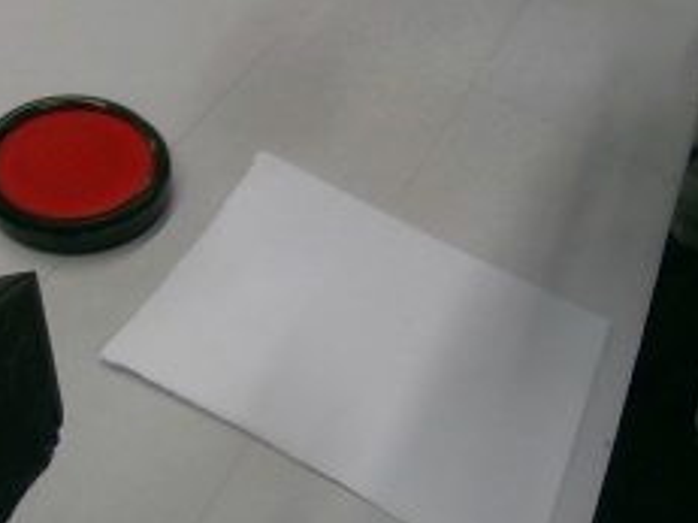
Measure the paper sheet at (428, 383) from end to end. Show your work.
True span ≈ 15.1 cm
Edge pixels: (183, 261), (570, 454)
Apparent span = √((570 - 183)² + (454 - 261)²) = 432 px
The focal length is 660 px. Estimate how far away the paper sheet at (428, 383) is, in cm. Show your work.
Distance = focal length · true span / apparent span = 660 · 15.1 / 432 = 23.1 cm
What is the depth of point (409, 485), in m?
0.21
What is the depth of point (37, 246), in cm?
22.8
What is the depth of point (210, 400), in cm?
21.0
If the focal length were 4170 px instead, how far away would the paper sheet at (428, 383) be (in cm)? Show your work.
Distance = focal length · true span / apparent span = 4170 · 15.1 / 432 = 145.8 cm
